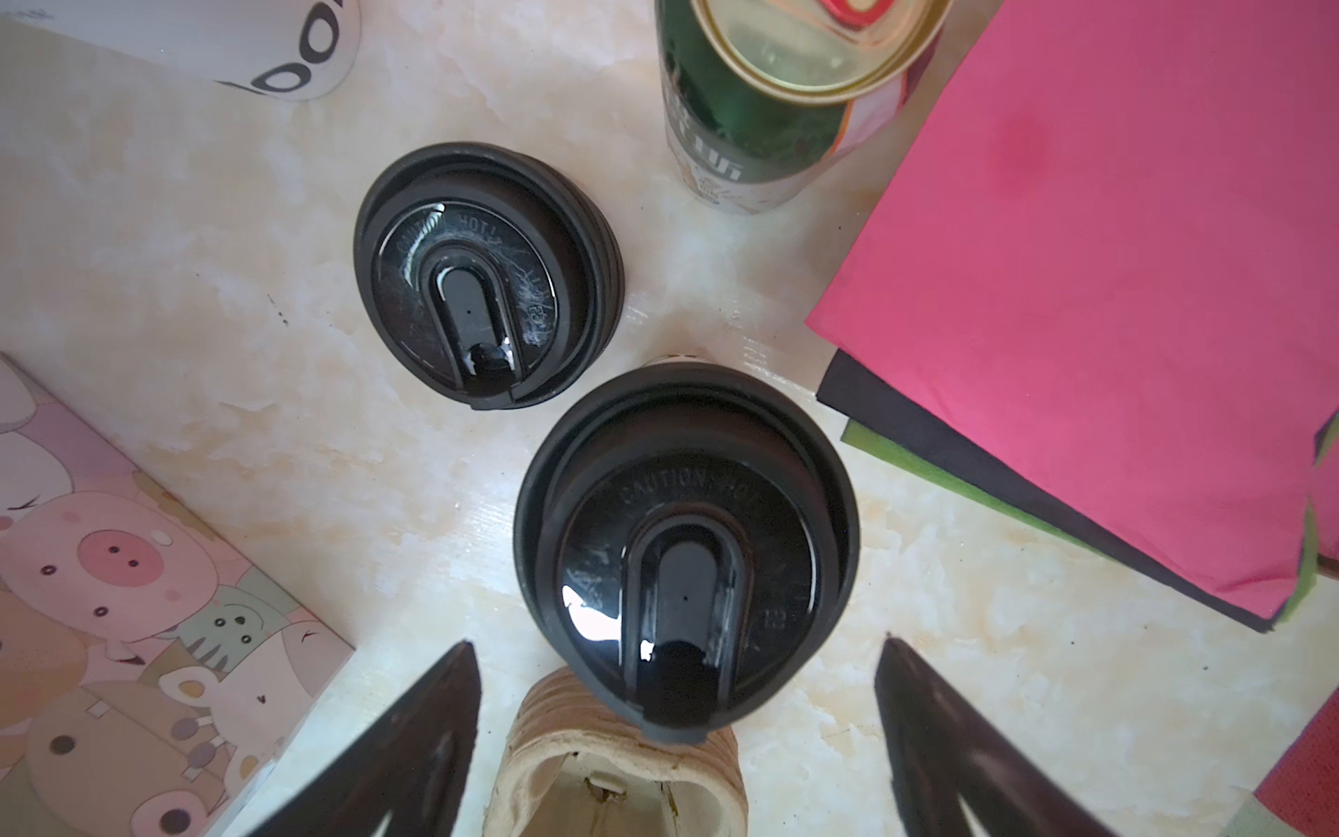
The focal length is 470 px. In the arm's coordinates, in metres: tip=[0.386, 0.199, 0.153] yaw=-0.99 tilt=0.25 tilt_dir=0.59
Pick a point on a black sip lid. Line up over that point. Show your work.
Black sip lid: pixel (684, 552)
Where the gripper would land: (671, 615)
Error right in the image ≈ 0.003 m
Error up in the image ≈ 0.016 m
Image right, in the arm's axes = (cos(yaw), sin(yaw)) = (cos(-0.99), sin(-0.99)) = (0.549, -0.836)
Image up, in the arm's axes = (-sin(yaw), cos(yaw)) = (0.836, 0.549)
Move = error right × image right + error up × image up = 0.003 × (0.549, -0.836) + 0.016 × (0.836, 0.549) = (0.015, 0.006) m
New position = tip + move = (0.386, 0.199) + (0.015, 0.006) = (0.401, 0.205) m
Length of the move = √(0.015² + 0.006²) = 0.016 m
Already lined up (within 0.02 m)? 0.016 < 0.02, so yes
